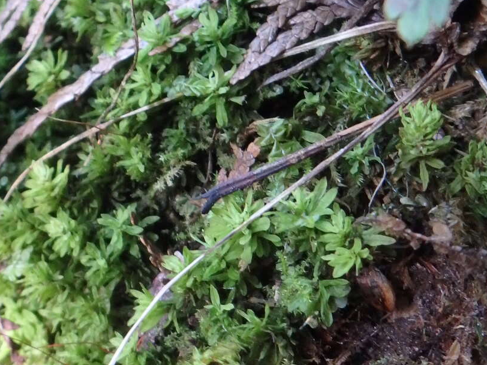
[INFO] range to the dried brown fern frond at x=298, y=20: 11.1 cm
